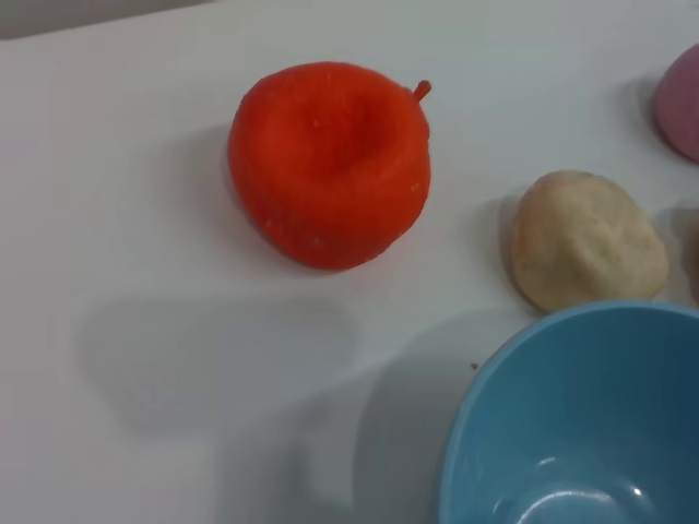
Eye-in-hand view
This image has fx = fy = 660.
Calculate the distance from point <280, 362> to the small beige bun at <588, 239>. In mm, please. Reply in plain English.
131 mm
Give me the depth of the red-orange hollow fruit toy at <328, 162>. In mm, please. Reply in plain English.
That's 248 mm.
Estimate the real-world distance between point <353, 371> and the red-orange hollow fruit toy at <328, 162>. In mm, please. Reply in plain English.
82 mm or so.
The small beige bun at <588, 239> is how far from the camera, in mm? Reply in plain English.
Approximately 267 mm.
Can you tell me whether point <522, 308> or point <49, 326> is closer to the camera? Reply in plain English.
Point <49, 326> is closer to the camera.
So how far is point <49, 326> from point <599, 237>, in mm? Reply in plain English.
It comes to 214 mm.
